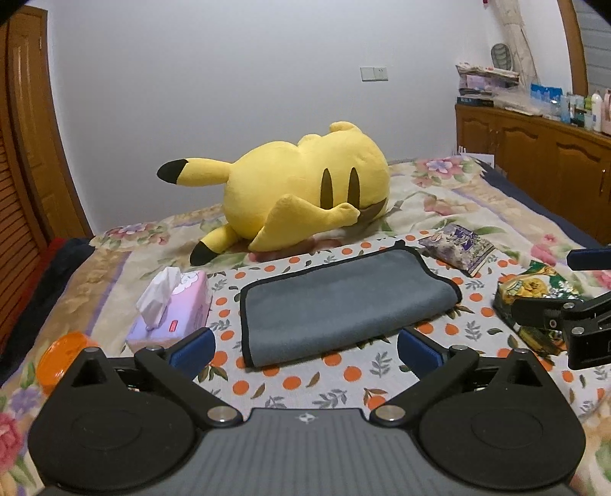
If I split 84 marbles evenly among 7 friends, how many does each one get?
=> Each friend gets 12 marbles.
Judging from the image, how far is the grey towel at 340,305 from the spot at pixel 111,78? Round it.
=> About 72in.
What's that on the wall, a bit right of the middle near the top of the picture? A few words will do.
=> A light switch panel
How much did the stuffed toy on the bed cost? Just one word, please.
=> Unknown
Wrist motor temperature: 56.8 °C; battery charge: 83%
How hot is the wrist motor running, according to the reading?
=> The wrist motor is at 56.8 °C.
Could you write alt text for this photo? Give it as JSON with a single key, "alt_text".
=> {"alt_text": "A robot gripper reaches over a floral bed holding a yellow plush toy, a folded grey cloth with black edging, a pink tissue pack and snack packets."}
